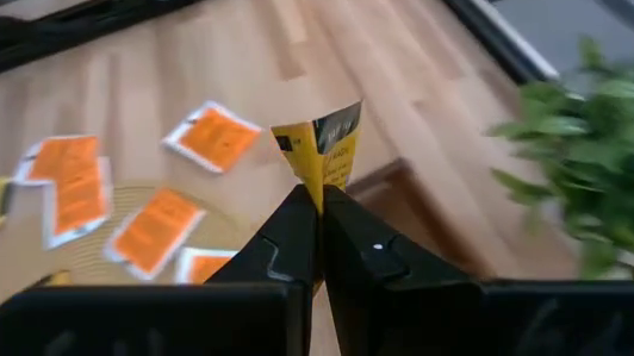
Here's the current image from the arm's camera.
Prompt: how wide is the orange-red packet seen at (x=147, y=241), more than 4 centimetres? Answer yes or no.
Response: Yes.

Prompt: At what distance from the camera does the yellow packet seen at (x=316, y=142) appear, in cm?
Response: 9.5 centimetres.

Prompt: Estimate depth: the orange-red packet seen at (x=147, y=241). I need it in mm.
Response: 351 millimetres.

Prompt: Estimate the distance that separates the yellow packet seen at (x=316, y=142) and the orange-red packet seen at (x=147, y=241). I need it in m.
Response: 0.303 metres.

